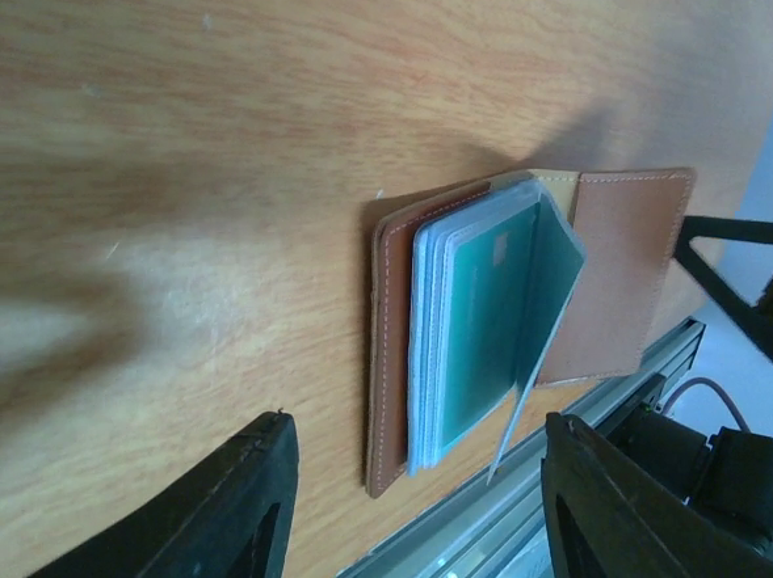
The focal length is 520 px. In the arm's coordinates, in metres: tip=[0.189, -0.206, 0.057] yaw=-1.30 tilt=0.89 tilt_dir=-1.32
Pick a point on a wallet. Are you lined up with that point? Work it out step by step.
Wallet: at (625, 214)
Spot straight below the gripper: (261, 339)
Gap right in the picture ≈ 0.144 m
Gap up in the picture ≈ -0.002 m
Picture right, in the arm's axes = (cos(yaw), sin(yaw)) = (cos(-1.30), sin(-1.30)) = (0.267, -0.964)
Picture up, in the arm's axes = (-sin(yaw), cos(yaw)) = (0.964, 0.267)
Move = gap right × picture right + gap up × picture up = 0.144 × (0.267, -0.964) + (-0.002) × (0.964, 0.267) = (0.037, -0.139) m
Goal = tip + move = (0.189, -0.206) + (0.037, -0.139) = (0.226, -0.345) m
Length of the move = √(0.037² + (-0.139)²) = 0.144 m
Lined up (within 0.02 m)? 0.144 ≥ 0.02, so no
